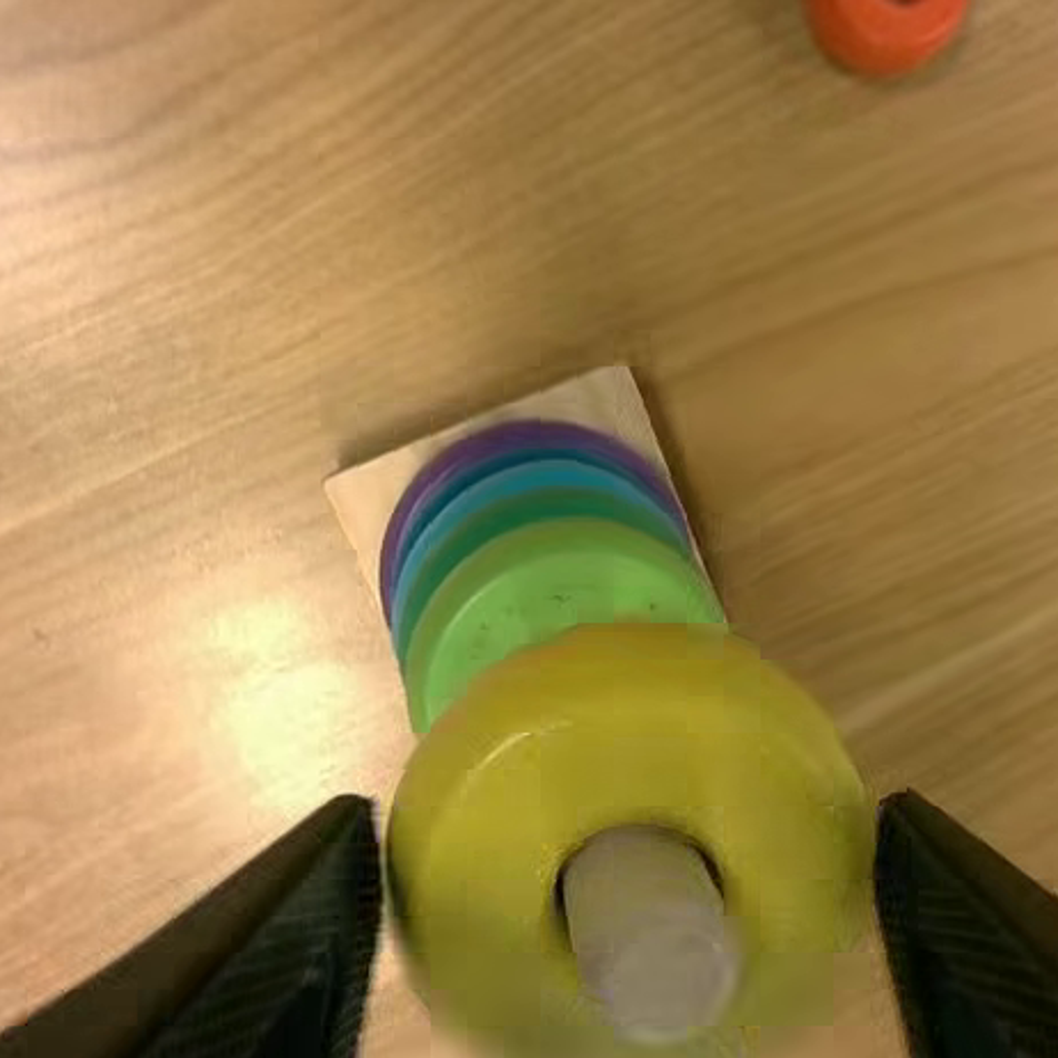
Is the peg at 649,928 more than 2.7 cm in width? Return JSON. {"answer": false}
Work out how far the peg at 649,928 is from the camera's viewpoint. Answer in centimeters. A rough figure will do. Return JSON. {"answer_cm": 7}
